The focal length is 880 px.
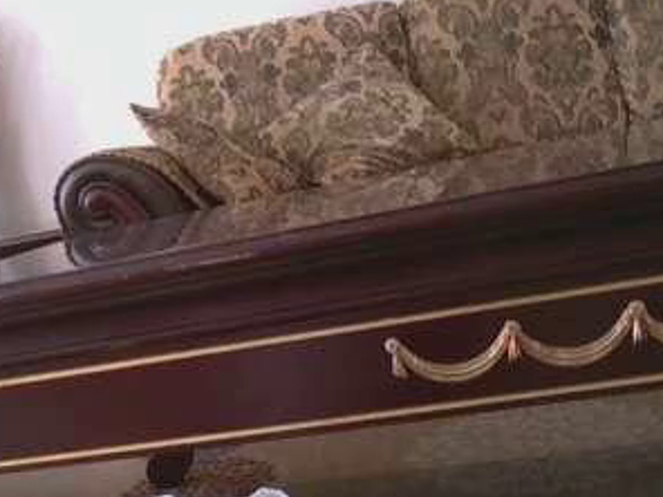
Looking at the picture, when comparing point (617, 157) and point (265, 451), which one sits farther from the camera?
point (265, 451)

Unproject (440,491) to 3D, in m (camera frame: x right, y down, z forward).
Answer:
(0.175, 0.394, 1.408)

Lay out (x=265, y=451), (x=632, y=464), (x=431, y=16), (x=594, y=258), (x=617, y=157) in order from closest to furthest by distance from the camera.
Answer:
(x=594, y=258), (x=617, y=157), (x=632, y=464), (x=265, y=451), (x=431, y=16)

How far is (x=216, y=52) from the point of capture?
2.618 m

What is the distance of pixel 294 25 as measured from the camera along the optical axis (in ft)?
8.524

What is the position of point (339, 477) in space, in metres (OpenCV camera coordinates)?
(0.014, 0.408, 1.536)

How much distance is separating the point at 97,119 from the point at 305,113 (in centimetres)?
91.4

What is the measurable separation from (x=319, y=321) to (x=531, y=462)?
76.3 cm

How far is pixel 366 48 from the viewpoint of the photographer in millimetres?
2533

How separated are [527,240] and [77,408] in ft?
1.578

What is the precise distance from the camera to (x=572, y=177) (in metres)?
0.789

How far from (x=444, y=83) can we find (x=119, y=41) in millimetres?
1118

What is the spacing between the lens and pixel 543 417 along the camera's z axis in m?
1.668

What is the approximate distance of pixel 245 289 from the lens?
84.5 centimetres

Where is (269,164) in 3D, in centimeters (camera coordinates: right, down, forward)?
(-16.3, -21.4, 230.5)

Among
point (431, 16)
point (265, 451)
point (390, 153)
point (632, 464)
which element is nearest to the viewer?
point (632, 464)

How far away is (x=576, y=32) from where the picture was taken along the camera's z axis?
2479 mm

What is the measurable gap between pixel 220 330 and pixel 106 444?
0.183 m

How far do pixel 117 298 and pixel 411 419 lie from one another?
0.312 m

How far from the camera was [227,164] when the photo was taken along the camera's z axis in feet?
7.127

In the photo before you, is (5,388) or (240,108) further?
(240,108)

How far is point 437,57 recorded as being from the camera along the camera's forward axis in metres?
2.533

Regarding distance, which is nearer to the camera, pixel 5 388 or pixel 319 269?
pixel 319 269
